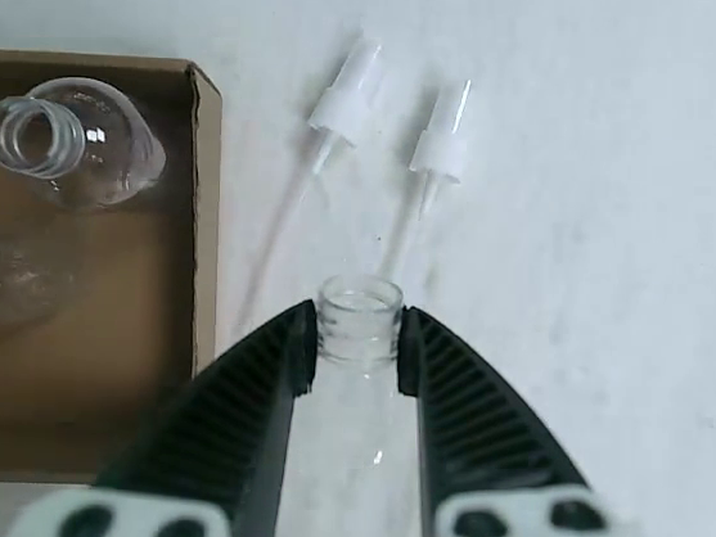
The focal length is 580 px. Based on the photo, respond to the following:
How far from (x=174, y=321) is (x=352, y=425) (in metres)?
0.099

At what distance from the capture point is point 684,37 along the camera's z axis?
289 millimetres

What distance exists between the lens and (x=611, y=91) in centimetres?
28.9

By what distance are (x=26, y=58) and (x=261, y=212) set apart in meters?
0.110

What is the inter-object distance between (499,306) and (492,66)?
0.120 meters

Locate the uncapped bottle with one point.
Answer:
(360, 303)

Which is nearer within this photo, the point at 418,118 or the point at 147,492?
the point at 147,492

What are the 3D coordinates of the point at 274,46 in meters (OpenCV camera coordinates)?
(-0.041, -0.108, 0.283)

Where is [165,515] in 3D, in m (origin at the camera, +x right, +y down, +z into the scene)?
(-0.025, 0.032, 0.077)

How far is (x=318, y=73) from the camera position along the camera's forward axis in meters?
0.285

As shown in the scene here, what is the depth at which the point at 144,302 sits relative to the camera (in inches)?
11.13

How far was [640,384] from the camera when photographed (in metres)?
0.287

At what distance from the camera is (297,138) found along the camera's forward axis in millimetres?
283

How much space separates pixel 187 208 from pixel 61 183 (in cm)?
10.6

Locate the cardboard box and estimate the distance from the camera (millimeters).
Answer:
(206,211), 236 millimeters

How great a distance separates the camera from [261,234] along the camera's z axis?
27.8 cm

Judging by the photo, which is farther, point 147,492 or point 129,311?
point 129,311

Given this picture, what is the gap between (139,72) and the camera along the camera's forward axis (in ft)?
0.745

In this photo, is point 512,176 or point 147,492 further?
point 512,176
